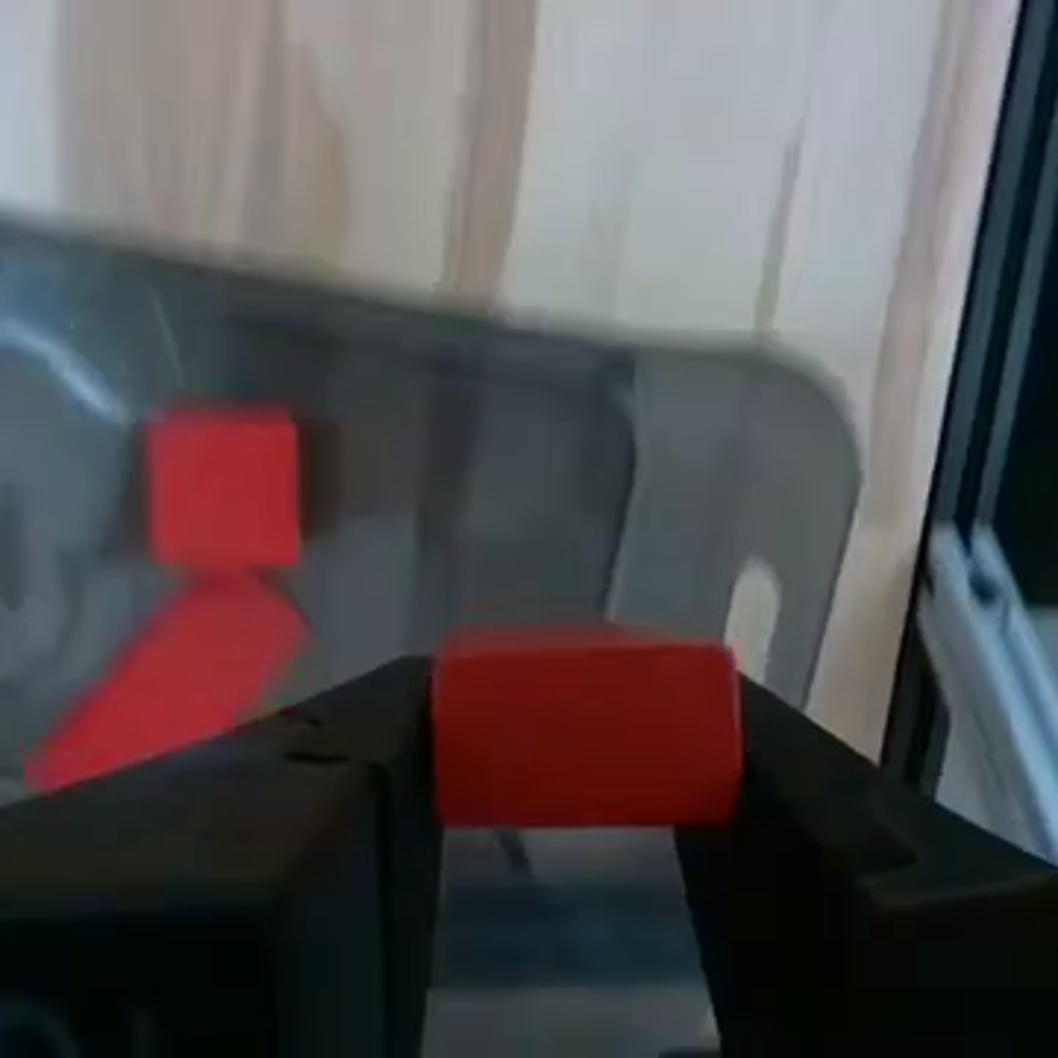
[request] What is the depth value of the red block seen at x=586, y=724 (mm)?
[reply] about 83mm
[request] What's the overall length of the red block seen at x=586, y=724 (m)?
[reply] about 0.03m
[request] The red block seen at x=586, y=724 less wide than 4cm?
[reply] yep
